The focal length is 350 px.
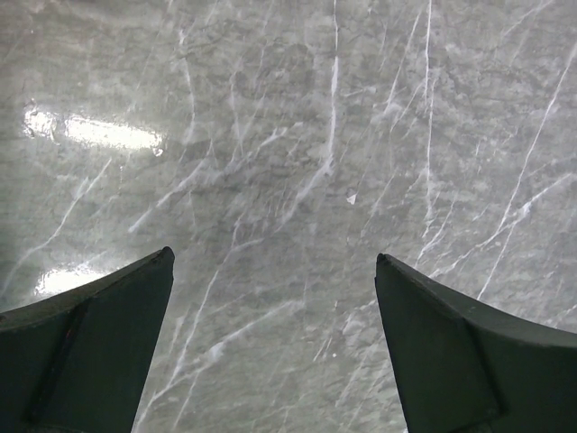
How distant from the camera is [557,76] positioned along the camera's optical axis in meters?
0.395

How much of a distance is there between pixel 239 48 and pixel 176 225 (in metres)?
0.152

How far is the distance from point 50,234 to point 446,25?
39.4cm

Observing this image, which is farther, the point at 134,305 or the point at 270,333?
the point at 270,333

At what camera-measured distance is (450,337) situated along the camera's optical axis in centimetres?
8.1

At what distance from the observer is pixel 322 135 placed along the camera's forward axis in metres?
0.316

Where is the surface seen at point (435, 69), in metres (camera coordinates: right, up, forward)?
(0.145, 0.147, 0.342)

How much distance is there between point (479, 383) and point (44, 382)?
3.48 inches

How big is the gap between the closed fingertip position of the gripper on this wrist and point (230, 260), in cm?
16.5

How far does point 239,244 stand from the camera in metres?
0.307

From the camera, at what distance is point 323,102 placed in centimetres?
31.1

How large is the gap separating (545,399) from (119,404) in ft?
0.349

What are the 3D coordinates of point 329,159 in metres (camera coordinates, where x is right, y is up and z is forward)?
(0.038, 0.054, 0.322)

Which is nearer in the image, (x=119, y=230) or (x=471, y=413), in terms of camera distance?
(x=471, y=413)

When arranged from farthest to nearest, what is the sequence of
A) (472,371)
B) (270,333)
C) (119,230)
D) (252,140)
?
(270,333) → (252,140) → (119,230) → (472,371)

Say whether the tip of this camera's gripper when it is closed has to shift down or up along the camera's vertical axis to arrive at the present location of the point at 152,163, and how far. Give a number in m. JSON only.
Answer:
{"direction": "up", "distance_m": 0.061}

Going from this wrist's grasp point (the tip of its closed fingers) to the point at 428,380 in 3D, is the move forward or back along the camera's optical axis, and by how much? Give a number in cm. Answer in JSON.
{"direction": "back", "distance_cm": 5.6}

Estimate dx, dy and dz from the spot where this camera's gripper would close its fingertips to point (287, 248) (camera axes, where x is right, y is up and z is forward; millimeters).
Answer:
(6, -9, 173)

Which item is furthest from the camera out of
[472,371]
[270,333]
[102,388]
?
[270,333]

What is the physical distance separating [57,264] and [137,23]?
0.621 ft

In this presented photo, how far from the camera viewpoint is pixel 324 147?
318 mm

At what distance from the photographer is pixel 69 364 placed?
0.080m

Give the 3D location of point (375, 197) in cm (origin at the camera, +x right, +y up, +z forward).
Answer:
(8.6, 2.1, 34.4)

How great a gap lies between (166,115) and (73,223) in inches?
4.21

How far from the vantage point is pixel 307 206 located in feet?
1.057

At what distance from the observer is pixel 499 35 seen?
360 mm
